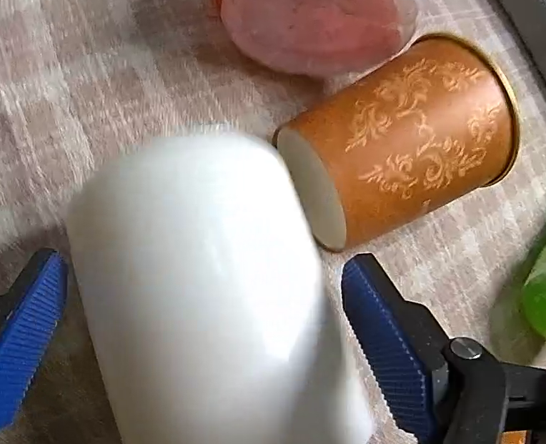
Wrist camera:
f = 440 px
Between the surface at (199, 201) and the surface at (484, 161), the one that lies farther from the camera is the surface at (484, 161).
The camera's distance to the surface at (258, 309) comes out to 9.9 centimetres.
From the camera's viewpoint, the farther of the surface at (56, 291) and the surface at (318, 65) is the surface at (318, 65).
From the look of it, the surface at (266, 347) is 9.6 centimetres from the camera.
